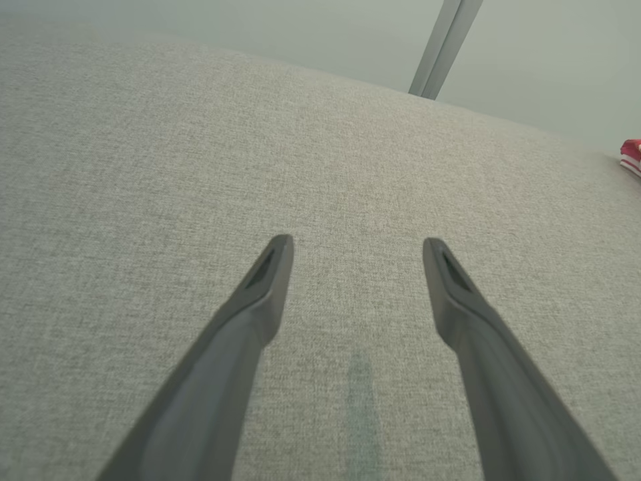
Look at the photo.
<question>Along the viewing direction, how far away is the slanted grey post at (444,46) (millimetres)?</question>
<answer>The image puts the slanted grey post at (444,46) at a depth of 549 mm.</answer>
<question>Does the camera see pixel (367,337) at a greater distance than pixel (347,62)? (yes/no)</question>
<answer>No.</answer>
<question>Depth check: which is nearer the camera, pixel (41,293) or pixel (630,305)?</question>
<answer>Pixel (41,293) and pixel (630,305) differ in depth, and the closer of them is pixel (41,293).</answer>
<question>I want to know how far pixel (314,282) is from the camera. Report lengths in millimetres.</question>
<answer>Pixel (314,282) has a depth from the camera of 152 mm.</answer>
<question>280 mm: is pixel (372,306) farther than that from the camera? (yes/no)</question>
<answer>No.</answer>
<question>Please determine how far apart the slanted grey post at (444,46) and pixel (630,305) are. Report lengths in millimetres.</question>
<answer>The segment joining the slanted grey post at (444,46) and pixel (630,305) has a length of 527 mm.</answer>
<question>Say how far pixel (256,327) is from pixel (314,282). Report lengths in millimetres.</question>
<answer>The 3D distance between pixel (256,327) and pixel (314,282) comes to 70 mm.</answer>
